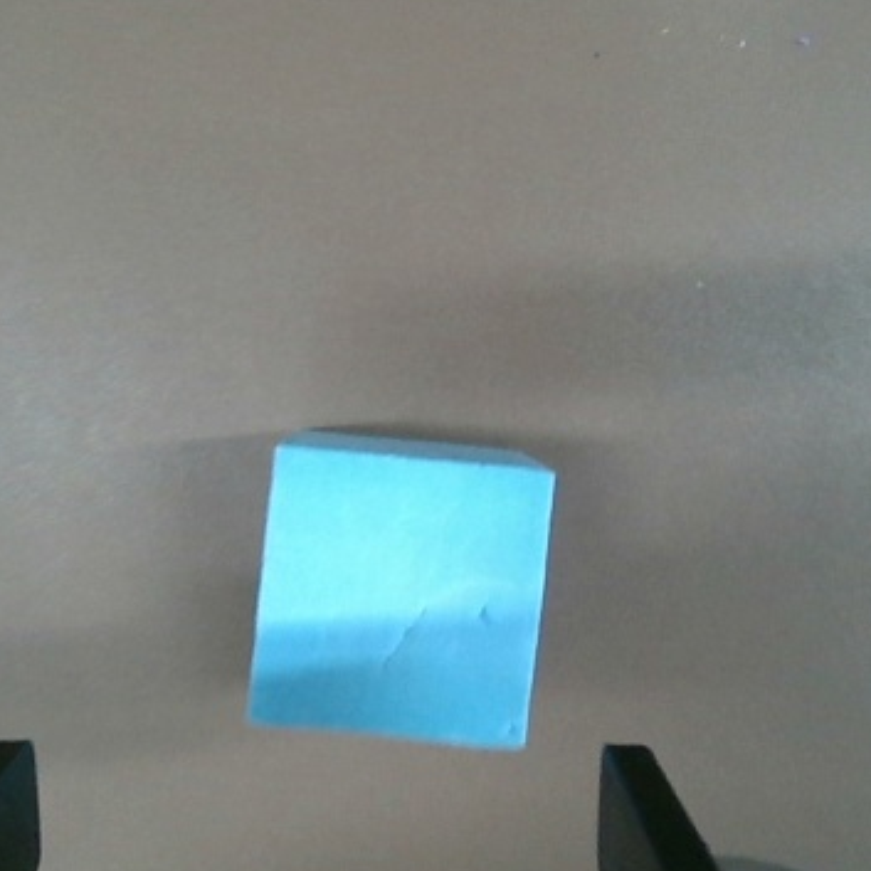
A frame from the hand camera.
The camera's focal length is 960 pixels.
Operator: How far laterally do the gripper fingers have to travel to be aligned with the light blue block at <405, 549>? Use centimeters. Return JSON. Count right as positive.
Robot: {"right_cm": 1.6}
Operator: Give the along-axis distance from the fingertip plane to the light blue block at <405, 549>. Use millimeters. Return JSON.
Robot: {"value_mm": 40}
